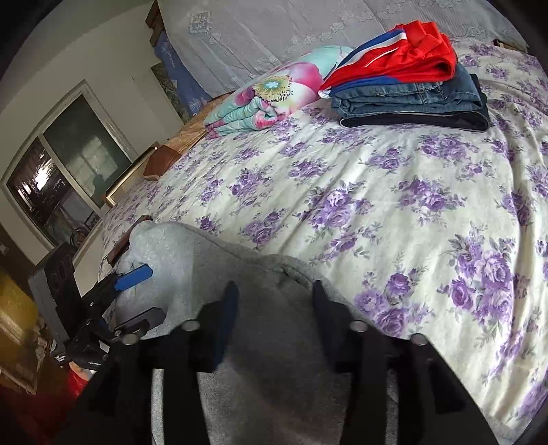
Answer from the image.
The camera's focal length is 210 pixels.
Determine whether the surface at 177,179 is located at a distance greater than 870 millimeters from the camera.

no

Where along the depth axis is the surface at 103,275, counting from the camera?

about 369 millimeters

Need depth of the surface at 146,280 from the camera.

about 221 millimeters

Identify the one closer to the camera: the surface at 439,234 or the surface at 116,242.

the surface at 439,234

